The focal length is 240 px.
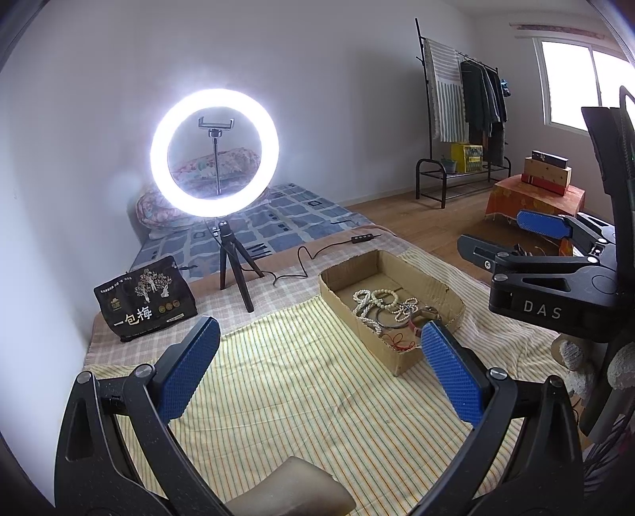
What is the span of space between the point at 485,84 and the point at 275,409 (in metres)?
2.644

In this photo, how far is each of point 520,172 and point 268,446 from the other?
3.362m

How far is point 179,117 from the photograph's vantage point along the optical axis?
1.144ft

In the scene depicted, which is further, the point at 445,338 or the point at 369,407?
the point at 369,407

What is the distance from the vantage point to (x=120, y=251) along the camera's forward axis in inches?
31.02

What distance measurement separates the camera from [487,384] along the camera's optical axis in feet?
0.181

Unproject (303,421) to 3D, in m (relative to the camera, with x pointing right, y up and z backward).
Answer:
(-0.021, -0.241, -0.282)

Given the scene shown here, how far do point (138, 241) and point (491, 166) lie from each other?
132.00 inches

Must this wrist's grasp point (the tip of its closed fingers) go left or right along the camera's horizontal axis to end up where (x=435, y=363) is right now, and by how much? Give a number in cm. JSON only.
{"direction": "right", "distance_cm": 5.0}

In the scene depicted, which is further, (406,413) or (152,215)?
(152,215)

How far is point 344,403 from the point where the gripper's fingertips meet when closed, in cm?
25.7

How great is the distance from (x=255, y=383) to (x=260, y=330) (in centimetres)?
12.6

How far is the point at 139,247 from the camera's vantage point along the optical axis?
1011 mm

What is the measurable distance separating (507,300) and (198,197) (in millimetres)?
504

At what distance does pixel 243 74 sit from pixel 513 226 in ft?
7.235

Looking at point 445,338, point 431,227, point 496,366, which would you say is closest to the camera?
point 445,338

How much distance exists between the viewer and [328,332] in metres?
0.434

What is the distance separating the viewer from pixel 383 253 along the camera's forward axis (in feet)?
1.802

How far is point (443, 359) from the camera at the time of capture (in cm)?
8.2

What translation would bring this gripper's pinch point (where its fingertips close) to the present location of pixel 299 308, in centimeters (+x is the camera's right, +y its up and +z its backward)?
(-3.9, -8.7, -37.5)

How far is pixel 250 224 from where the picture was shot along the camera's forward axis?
1062mm

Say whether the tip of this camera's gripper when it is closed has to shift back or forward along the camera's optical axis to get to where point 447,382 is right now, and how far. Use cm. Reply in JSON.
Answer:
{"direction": "back", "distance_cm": 5.5}

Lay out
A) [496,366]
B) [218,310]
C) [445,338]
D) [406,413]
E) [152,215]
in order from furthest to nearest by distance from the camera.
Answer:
[152,215], [218,310], [496,366], [406,413], [445,338]

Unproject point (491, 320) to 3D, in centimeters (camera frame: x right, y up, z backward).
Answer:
(34.5, -14.0, -38.3)

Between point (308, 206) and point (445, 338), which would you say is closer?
point (445, 338)

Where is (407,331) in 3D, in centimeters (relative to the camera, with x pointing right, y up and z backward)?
(16.0, -14.4, -40.0)

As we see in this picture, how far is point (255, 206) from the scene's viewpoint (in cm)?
128.5
